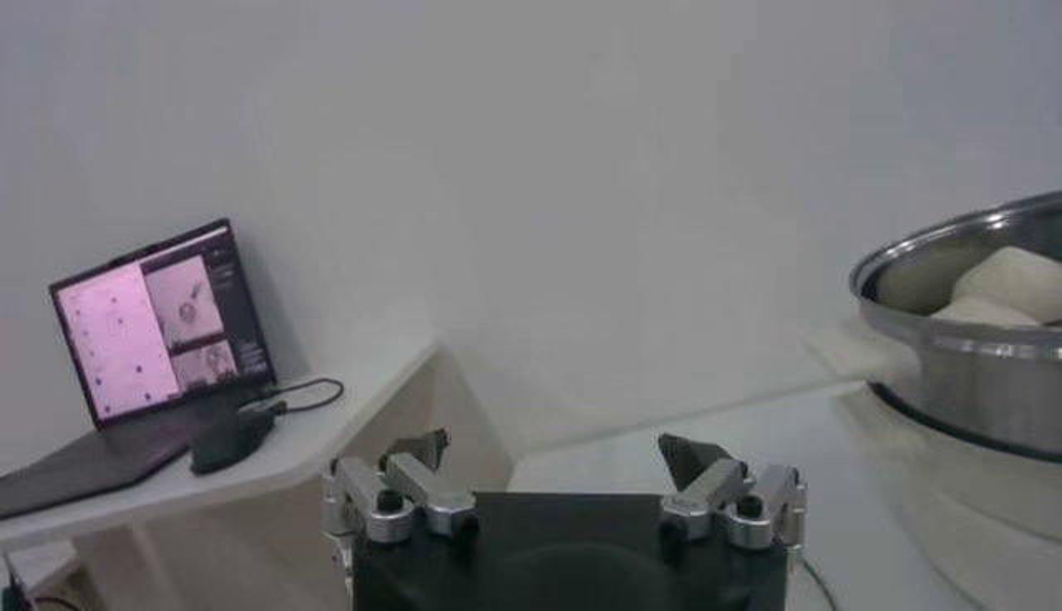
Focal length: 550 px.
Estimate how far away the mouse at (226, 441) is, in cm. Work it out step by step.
True size ~ 8.7 cm
Opposite edges: (191, 459), (274, 418)
Size in the image = sqrt((274 - 191)**2 + (459 - 418)**2) = 93 px
Distance = focal length * true size / size in the image = 550 * 8.7 / 93 = 51.5 cm
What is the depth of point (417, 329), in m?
0.782
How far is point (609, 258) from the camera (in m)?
0.712
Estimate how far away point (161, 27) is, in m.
0.731
